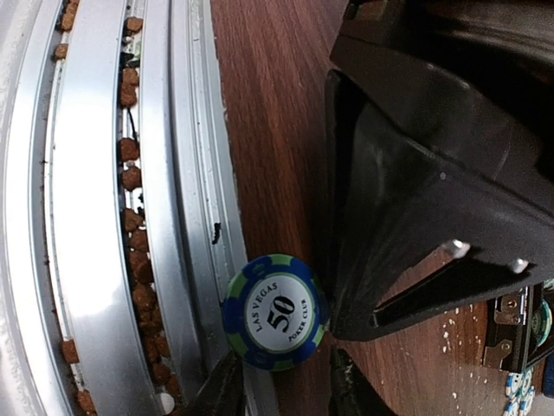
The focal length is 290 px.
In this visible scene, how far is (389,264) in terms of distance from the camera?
0.171 feet

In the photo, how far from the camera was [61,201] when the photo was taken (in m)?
0.075

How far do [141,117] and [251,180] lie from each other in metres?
0.045

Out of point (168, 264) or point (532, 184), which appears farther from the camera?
point (168, 264)

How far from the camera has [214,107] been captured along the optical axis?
104 mm

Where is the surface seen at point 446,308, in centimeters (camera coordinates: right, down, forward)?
(4.7, 2.9, 7.1)

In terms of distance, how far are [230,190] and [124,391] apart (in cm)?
7.8

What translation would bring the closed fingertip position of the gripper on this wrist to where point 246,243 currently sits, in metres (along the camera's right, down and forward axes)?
(-0.014, -0.042, 0.007)

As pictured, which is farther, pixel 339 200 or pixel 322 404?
pixel 322 404

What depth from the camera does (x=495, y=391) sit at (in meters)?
0.157

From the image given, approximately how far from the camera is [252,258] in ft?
0.325

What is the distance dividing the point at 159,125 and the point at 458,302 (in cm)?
10.9

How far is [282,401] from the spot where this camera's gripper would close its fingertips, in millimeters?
18

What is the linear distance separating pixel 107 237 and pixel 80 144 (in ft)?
0.106

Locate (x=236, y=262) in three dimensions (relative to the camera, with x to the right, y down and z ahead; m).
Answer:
(-0.015, 0.019, 0.097)

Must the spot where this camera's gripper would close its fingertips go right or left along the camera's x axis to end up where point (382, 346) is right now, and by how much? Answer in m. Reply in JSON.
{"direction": "right", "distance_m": 0.043}

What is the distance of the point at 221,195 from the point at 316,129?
5.0 cm

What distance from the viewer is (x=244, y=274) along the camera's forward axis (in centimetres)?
9.0

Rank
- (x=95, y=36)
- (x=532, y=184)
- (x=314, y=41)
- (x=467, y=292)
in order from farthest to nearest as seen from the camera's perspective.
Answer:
(x=314, y=41)
(x=95, y=36)
(x=467, y=292)
(x=532, y=184)

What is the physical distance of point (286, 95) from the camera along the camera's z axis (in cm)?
11.8

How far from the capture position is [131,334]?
0.077 metres

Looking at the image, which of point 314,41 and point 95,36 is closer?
point 95,36

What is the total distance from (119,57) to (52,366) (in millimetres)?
109

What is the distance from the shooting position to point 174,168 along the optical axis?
0.308 ft

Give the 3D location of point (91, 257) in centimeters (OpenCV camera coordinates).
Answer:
(-5.8, 1.6, 7.6)

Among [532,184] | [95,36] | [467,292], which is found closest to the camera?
[532,184]

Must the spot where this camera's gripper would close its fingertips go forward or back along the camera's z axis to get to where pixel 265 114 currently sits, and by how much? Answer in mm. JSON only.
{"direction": "forward", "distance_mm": 19}
